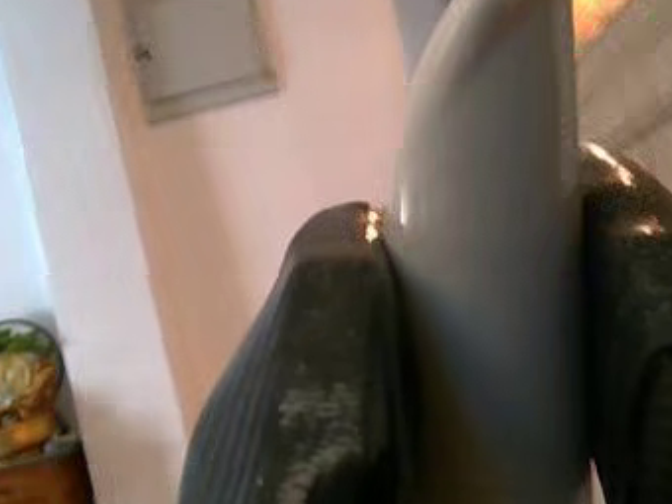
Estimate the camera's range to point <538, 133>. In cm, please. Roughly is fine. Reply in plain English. The depth is 7 centimeters.
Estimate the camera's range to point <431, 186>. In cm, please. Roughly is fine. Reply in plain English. The depth is 7 centimeters.
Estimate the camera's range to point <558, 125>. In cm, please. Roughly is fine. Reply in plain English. The depth is 7 centimeters.
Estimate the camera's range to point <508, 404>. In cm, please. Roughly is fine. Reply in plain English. The depth is 8 centimeters.
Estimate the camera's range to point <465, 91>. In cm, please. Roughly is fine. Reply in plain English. The depth is 7 centimeters.
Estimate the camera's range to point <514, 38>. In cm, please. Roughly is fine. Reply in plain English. The depth is 7 centimeters.
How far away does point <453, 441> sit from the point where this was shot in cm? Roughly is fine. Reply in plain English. Point <453, 441> sits about 8 centimeters away.
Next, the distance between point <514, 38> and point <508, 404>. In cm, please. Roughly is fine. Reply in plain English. Straight line: 3 centimeters.
